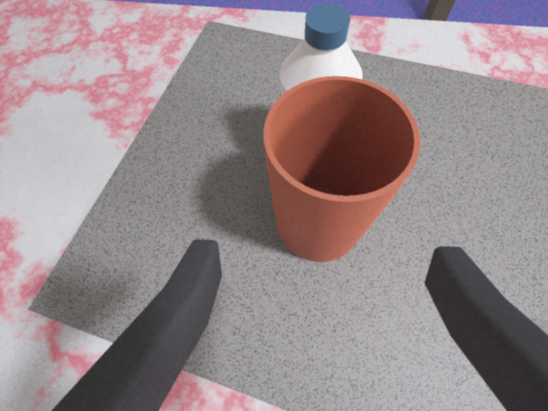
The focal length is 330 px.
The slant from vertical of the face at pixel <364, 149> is 2 degrees.
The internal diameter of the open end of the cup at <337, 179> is 0.085 meters.
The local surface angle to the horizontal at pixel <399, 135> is 89 degrees.
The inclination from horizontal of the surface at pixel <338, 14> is 0 degrees.
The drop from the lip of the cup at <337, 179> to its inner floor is 0.135 meters.
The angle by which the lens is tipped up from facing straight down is 26 degrees.
